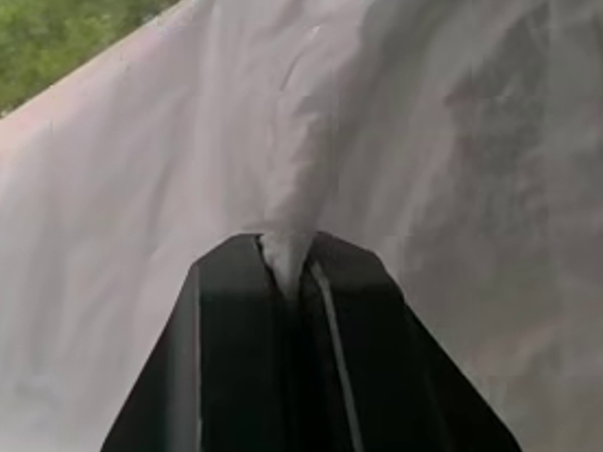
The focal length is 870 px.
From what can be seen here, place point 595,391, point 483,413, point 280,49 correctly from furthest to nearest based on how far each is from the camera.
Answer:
point 280,49 → point 595,391 → point 483,413

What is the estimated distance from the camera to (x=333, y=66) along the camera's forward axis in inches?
4.44

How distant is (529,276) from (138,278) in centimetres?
7.0

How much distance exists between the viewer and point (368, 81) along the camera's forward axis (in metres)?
0.114

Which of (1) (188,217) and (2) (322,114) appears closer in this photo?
(2) (322,114)

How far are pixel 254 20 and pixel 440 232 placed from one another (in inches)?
2.45

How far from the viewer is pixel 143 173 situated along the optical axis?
0.162 meters

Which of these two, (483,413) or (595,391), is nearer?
(483,413)

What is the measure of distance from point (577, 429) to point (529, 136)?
39 mm

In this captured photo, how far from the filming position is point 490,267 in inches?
4.44

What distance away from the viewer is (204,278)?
0.080 m

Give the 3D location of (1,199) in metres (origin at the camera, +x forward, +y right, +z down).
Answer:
(0.190, -0.068, -0.006)

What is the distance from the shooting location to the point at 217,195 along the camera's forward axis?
0.142m

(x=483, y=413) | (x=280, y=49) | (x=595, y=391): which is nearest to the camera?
(x=483, y=413)

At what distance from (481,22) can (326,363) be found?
6.9cm

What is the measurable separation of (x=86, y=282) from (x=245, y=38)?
56 millimetres

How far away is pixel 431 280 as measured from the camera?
11.1cm

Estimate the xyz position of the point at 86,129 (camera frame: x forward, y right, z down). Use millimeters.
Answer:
(173, -44, -20)

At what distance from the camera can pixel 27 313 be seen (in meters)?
0.175

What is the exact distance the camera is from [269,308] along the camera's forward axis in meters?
0.076

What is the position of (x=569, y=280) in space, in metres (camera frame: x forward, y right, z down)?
(0.111, 0.033, 0.007)

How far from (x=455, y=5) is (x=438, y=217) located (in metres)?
0.032
